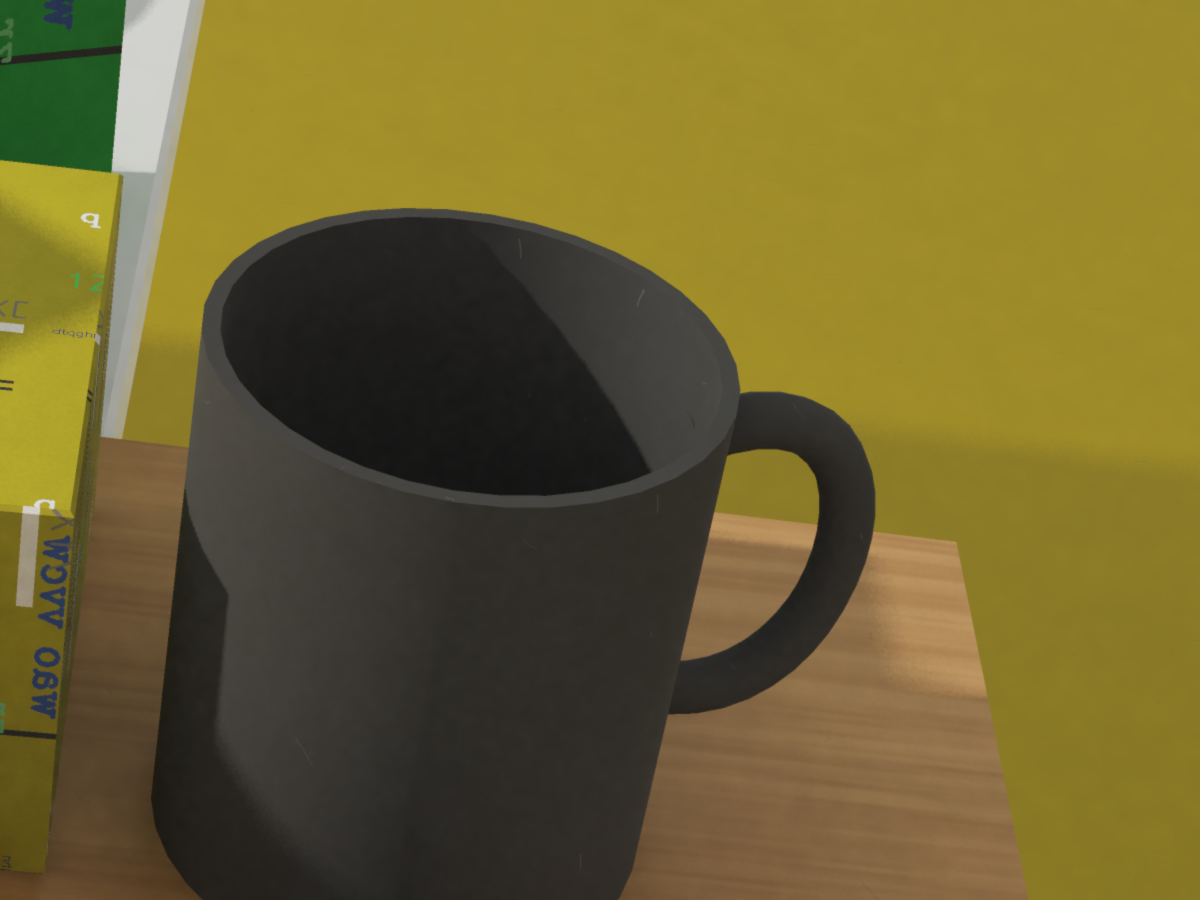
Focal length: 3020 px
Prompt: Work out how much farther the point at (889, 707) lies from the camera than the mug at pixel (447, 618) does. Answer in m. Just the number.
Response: 0.127

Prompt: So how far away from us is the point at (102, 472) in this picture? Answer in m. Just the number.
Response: 0.613

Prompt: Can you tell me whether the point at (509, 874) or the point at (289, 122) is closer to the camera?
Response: point at (509, 874)

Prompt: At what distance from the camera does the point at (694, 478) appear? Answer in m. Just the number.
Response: 0.474

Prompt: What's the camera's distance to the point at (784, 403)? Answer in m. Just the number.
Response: 0.514

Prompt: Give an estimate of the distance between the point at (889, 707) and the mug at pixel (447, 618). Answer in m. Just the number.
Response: 0.152

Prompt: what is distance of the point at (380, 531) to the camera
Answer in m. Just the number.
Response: 0.458

